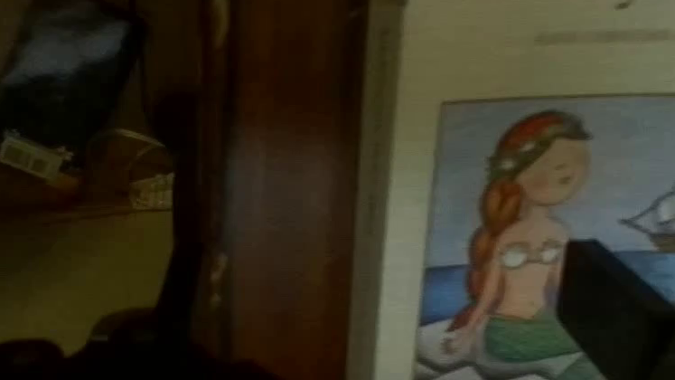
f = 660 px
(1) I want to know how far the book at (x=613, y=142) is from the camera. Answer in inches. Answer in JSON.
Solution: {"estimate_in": 7.2}
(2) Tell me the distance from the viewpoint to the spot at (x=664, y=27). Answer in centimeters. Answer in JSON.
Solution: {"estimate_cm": 17.4}
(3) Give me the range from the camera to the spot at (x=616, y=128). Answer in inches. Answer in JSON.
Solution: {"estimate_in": 7.2}
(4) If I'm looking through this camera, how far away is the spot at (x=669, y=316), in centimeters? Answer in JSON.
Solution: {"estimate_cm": 13.4}
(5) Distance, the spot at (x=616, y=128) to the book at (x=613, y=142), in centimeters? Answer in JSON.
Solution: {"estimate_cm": 0.4}
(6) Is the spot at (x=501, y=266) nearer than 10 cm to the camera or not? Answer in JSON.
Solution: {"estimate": false}
